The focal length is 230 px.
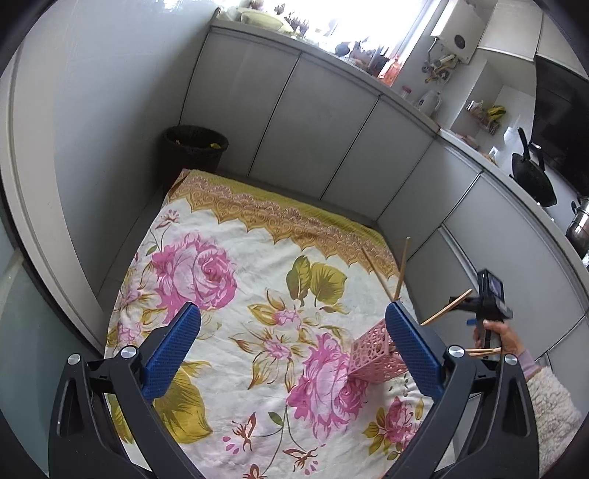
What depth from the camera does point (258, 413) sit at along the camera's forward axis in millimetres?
224

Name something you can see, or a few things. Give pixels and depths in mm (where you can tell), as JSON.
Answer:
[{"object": "floral tablecloth", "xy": [228, 236], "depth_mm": 414}, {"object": "dark waste bin", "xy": [195, 147]}, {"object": "pink perforated utensil holder", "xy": [368, 354], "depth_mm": 297}, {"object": "wok", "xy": [534, 177]}]

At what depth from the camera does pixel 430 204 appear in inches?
37.65

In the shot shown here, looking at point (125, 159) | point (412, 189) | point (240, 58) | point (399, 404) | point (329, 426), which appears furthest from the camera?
point (412, 189)

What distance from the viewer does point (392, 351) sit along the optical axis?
25.5 cm

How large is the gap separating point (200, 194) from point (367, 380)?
0.49 meters

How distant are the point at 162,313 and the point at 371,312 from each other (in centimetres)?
39.0

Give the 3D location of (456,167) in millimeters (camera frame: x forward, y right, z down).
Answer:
(818, 753, -344)

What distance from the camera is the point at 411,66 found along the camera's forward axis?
1087 mm

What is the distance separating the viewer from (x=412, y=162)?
3.512 ft

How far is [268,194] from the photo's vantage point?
0.58m

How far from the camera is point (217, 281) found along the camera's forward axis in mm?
342

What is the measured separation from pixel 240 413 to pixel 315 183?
1.06 m

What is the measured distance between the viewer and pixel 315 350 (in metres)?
0.33

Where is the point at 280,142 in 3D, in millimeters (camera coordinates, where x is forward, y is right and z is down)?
(964, -63, -445)

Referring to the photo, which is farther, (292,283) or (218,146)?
(218,146)

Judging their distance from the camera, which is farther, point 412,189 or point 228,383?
point 412,189

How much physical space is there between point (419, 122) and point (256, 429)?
128.0cm
